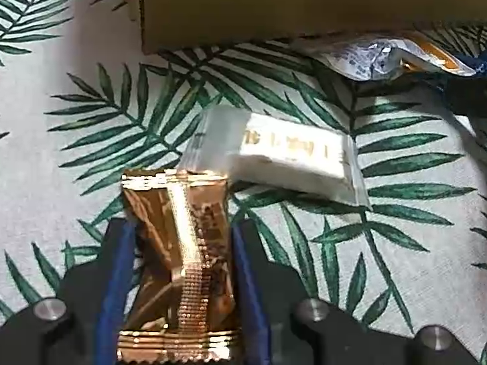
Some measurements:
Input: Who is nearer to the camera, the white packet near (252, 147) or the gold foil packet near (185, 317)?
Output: The gold foil packet
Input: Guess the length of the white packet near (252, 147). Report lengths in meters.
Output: 0.064m
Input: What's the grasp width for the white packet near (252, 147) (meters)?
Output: 0.025m
